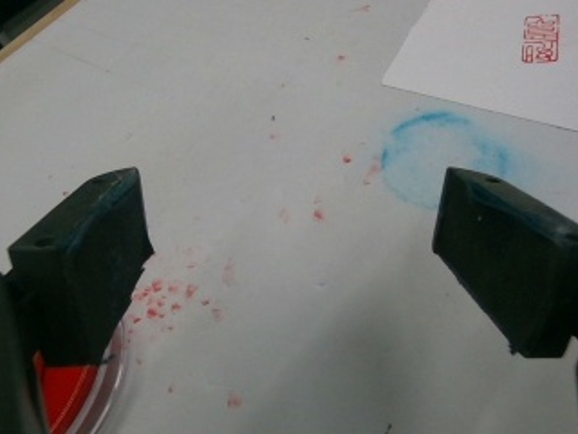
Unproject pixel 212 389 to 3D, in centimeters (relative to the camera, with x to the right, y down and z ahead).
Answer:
(-2.6, 5.8, 13.1)

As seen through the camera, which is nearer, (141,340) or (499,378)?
(499,378)

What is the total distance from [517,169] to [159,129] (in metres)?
0.176

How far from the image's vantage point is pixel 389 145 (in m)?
0.168

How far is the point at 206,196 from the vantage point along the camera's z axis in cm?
18.1

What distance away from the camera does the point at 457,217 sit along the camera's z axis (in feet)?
0.323

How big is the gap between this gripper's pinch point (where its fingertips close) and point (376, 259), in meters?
0.050

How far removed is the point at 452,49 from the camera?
189 millimetres

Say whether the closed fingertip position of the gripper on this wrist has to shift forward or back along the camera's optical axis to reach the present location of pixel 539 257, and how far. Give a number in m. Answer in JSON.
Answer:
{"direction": "back", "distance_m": 0.033}

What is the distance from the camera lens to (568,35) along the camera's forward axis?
0.173 m

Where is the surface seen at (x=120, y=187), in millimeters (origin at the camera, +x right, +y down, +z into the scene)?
(-41, -7, 92)

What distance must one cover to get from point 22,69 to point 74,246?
343mm

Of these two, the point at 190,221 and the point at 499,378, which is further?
the point at 190,221

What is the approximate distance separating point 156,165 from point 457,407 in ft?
0.554

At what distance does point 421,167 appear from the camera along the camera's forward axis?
0.516 ft

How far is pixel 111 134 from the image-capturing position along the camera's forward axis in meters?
0.230

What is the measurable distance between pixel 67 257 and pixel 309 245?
0.318 ft

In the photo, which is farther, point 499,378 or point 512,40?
point 512,40

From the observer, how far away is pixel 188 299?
0.153 metres

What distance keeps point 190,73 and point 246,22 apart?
0.053m

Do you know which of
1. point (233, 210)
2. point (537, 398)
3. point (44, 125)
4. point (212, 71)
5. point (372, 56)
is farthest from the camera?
point (44, 125)

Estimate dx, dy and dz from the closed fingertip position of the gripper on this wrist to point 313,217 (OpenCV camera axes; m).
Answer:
(0.010, 0.005, 0.050)

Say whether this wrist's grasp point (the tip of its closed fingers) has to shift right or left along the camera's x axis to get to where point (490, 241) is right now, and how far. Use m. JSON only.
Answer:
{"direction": "right", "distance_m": 0.044}

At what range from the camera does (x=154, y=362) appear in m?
0.142

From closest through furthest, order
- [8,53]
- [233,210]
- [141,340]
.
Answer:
[141,340] < [233,210] < [8,53]

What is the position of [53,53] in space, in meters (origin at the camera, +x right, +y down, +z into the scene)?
(-0.201, -0.139, 0.322)

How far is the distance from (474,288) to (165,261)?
0.398 ft
